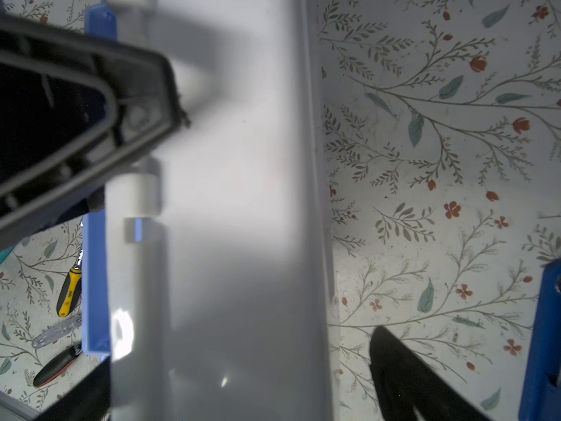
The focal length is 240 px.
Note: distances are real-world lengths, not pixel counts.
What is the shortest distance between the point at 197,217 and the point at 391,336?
80 millimetres

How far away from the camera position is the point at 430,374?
0.07 meters

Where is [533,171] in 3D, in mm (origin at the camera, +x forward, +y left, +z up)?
(257, -254, 38)

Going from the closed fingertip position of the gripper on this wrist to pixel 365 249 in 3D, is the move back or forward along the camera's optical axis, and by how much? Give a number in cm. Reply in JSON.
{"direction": "forward", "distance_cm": 17.7}

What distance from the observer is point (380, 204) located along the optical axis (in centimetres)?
27.2

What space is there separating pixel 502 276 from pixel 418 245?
3.17 inches

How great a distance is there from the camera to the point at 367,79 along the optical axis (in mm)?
280

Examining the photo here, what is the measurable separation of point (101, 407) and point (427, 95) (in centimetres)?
34.1

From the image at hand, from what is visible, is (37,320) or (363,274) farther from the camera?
(37,320)

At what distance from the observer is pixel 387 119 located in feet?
0.90

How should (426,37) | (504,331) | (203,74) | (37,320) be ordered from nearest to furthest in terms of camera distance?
(203,74) < (504,331) < (426,37) < (37,320)

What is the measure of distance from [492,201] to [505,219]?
0.067ft

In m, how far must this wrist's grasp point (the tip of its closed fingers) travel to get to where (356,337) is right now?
0.21

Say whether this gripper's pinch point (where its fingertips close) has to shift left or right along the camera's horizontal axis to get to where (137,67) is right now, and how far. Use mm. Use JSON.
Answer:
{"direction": "left", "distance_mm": 23}

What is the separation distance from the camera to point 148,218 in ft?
0.20

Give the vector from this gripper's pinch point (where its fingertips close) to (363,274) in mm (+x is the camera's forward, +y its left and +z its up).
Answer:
(176, -99, -18)

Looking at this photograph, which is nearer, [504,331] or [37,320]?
[504,331]

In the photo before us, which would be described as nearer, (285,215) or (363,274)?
(285,215)

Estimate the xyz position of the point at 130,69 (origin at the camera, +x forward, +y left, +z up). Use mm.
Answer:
(48, 33, 29)

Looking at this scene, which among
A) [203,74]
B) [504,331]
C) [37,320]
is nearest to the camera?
[203,74]

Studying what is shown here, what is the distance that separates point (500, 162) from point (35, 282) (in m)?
0.61

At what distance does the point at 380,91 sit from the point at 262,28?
26.1 centimetres

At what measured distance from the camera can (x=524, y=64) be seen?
0.26 m

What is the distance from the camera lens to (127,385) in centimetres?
6.1

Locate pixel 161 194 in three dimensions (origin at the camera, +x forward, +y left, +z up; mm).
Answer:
(61, 32, 4)

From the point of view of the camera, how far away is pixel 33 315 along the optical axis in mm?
320

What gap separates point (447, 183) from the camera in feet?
0.87
